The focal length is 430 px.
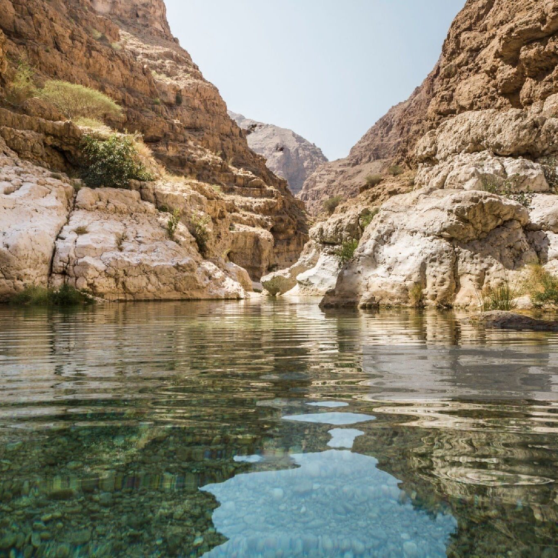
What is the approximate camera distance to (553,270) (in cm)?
997

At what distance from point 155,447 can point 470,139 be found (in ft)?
76.2

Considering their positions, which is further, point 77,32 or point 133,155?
point 77,32

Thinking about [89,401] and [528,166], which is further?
[528,166]

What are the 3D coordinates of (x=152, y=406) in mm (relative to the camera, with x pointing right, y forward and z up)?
(-573, 1958, -579)

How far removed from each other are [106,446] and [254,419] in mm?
573

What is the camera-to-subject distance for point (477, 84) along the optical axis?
2709 centimetres

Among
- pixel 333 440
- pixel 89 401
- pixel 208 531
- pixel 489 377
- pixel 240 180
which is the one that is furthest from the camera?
pixel 240 180

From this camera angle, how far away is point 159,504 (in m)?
1.09

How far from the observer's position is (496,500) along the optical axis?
1.07m

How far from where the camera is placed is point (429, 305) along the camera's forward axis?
34.5 ft

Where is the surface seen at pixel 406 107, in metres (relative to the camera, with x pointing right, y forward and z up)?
(21.40, 72.62, 28.90)

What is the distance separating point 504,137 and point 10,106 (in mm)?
22774

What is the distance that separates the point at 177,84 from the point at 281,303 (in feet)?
161

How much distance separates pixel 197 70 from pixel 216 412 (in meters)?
68.7

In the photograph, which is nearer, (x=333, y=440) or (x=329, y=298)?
(x=333, y=440)

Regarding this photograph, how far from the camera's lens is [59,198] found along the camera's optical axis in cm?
1625

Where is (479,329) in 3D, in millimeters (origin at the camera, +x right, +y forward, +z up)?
(2639, 5684, -668)

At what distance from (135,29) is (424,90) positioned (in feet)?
144

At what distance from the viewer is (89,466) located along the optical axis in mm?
1288

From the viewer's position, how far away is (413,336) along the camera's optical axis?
16.5ft

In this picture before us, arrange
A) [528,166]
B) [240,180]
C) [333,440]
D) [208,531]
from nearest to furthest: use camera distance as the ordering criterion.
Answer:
[208,531]
[333,440]
[528,166]
[240,180]

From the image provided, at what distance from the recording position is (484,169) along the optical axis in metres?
17.5
